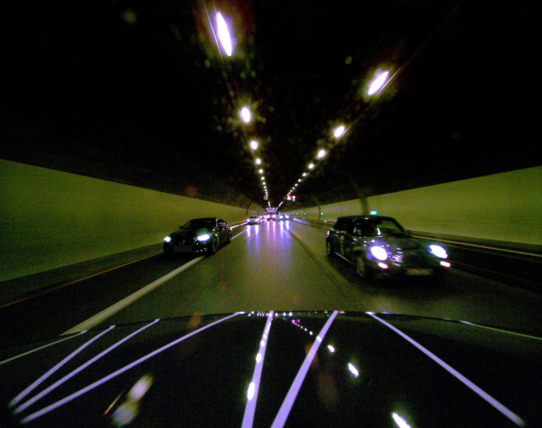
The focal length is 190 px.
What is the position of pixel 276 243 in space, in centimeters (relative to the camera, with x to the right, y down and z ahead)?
(26, 152, 1073)

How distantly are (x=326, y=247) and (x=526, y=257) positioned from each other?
6122 mm

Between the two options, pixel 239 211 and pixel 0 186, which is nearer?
pixel 0 186

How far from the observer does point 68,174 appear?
6.14m

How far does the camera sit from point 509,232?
798 centimetres

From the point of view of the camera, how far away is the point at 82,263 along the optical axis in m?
6.44

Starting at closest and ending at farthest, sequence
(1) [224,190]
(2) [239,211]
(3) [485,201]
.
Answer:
(3) [485,201], (1) [224,190], (2) [239,211]

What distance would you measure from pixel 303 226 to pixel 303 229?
5226mm

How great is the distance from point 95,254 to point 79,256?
0.54 meters

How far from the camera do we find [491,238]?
8.62 metres

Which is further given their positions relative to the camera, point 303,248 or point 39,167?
point 303,248

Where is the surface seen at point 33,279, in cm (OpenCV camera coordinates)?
(-639, 170, 509)

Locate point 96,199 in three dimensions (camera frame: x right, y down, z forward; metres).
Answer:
(-6.72, -0.65, 7.28)

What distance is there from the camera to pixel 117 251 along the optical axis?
796cm

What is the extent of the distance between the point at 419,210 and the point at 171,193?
1674cm

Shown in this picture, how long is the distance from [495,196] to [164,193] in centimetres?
1682

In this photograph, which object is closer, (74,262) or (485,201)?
(74,262)

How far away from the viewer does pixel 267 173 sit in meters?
29.2

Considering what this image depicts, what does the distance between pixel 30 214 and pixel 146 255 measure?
3624mm

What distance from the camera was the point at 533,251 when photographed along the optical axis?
6.52 m

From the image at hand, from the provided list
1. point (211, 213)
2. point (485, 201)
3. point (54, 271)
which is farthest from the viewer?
point (211, 213)

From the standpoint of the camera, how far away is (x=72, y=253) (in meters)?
6.23

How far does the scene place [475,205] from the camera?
30.8 ft
